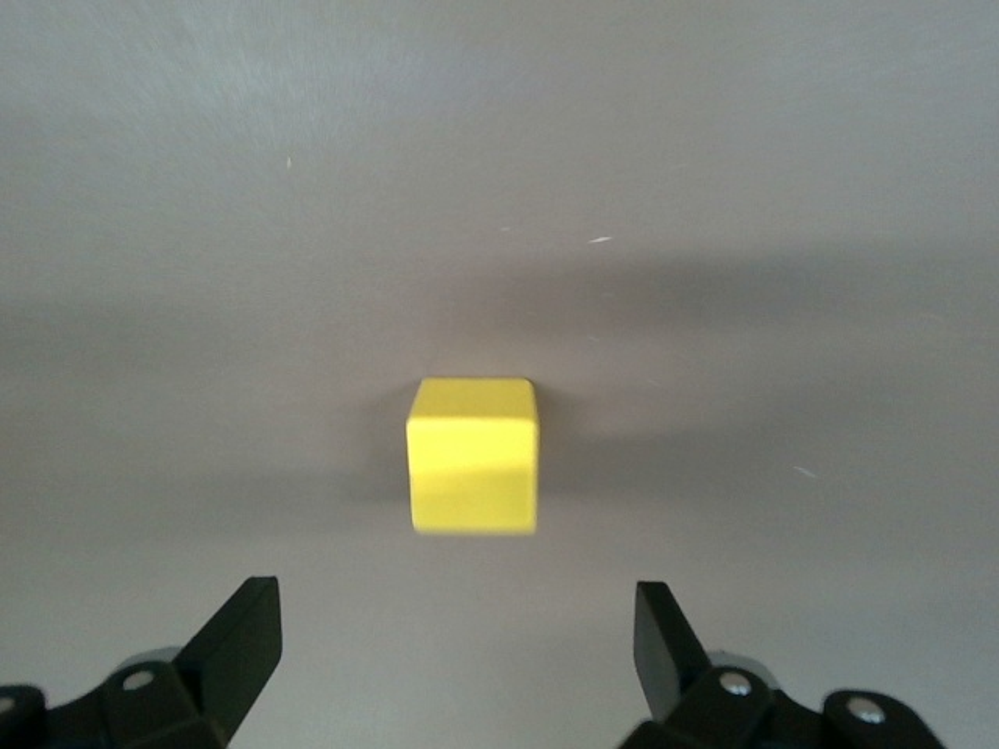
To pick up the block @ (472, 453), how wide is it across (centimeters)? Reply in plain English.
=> The block @ (472, 453) measures 4.8 cm across.
